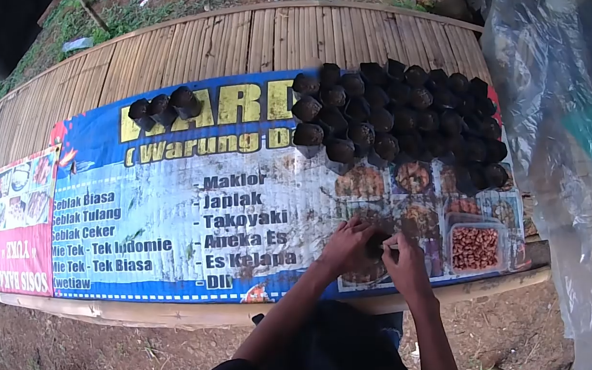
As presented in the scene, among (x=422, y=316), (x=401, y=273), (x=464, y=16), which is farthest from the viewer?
(x=464, y=16)

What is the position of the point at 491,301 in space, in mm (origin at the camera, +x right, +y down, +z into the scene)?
(1092, 632, 1294)

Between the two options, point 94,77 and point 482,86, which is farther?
point 94,77

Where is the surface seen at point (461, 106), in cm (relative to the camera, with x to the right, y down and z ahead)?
(40.8, -21.4, 64.8)

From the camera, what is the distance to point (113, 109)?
747 millimetres

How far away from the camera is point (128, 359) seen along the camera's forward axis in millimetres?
1293

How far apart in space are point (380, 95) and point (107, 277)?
2.662 feet

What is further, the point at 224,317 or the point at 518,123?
the point at 518,123

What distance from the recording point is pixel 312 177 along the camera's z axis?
66.6 centimetres

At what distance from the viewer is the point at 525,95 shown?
757 millimetres

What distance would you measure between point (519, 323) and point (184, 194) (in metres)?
1.86

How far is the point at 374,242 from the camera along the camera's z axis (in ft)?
1.89

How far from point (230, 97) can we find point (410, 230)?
55.0cm

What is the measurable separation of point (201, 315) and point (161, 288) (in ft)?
0.40

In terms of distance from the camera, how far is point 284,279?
618mm

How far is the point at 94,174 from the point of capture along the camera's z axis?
27.61 inches

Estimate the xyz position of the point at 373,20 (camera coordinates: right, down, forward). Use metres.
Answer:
(0.218, -0.522, 0.793)

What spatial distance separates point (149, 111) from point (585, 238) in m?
1.41

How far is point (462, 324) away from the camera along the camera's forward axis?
4.166 feet

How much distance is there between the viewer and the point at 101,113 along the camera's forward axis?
2.439ft

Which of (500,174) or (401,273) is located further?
(500,174)

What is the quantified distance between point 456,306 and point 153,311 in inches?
56.46

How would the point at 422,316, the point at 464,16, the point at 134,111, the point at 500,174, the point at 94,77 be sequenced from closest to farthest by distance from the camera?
1. the point at 422,316
2. the point at 500,174
3. the point at 134,111
4. the point at 94,77
5. the point at 464,16
